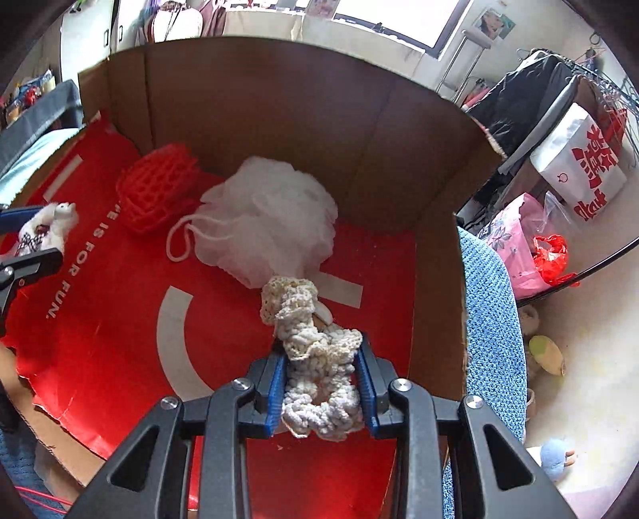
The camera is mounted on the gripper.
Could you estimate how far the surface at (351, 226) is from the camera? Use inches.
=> The camera is 8.7 in from the surface at (351, 226).
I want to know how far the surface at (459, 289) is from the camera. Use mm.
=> Approximately 119 mm.
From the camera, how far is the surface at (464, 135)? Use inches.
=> Estimated at 4.8 in.
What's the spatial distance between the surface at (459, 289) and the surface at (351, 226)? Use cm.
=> That's roughly 12.5 cm.
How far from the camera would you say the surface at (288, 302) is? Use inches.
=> Close to 4.2 in.
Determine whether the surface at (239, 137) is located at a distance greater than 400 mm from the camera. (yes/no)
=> No
